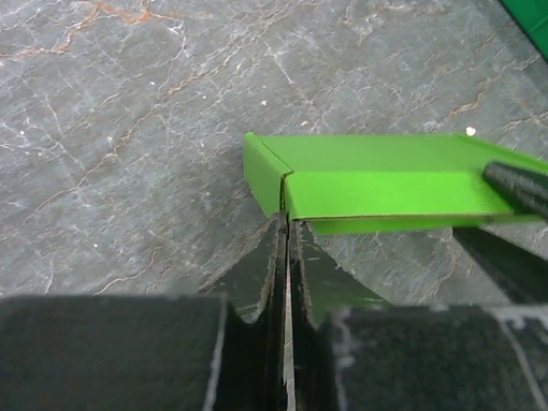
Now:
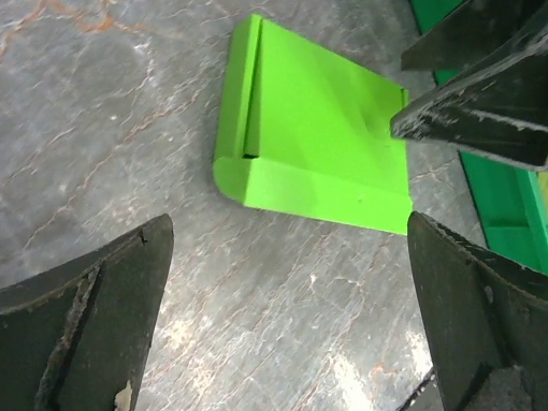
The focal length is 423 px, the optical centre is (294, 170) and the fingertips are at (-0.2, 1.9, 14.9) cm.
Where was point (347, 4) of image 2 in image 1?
out of view
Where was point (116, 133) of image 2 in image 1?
[155, 95]
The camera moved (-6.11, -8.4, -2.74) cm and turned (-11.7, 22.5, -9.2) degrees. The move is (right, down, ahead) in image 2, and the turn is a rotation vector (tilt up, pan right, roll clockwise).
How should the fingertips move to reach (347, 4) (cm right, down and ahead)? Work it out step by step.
Match in image 1: out of view, so can't triangulate
Depth by eye ≈ 30.6 cm
Right of the camera = (x - centre x) × depth / focal length = (347 - 294) × 30.6 / 423 = 3.8 cm
Down from the camera = (y - centre y) × depth / focal length = (4 - 170) × 30.6 / 423 = -12.0 cm
From the fingertips = (right, down, depth) - fingertips = (3.8, -12.0, 30.6) - (-0.2, 1.9, 14.9) = (4.0, -13.9, 15.7) cm
Between the fingers? no
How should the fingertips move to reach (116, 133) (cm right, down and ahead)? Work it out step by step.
Match in image 1: (155, 95)
Lens distortion: small
Without the rotation = (155, 95) rotated by (11.7, -22.5, 9.2) degrees = (-62, -78)
Disparity in y = -78 - 133 = -211 px
Pixels from centre = -78 - 170 = -248 px
Depth = (focal length × move down - pixels from centre × move ahead) / disparity = (423 × (-8.4) - (-248) × (-2.74)) / (-211) = (-3553.2 - 679.52) / (-211) = -4232.72 / (-211) = 20.1 cm
Right of the camera = (x - centre x) × depth / focal length = (116 - 294) × 20.1 / 423 = -8.5 cm
Down from the camera = (y - centre y) × depth / focal length = (133 - 170) × 20.1 / 423 = -1.8 cm
From the fingertips = (right, down, depth) - fingertips = (-8.5, -1.8, 20.1) - (-0.2, 1.9, 14.9) = (-8.3, -3.7, 5.2) cm
Between the fingers? no
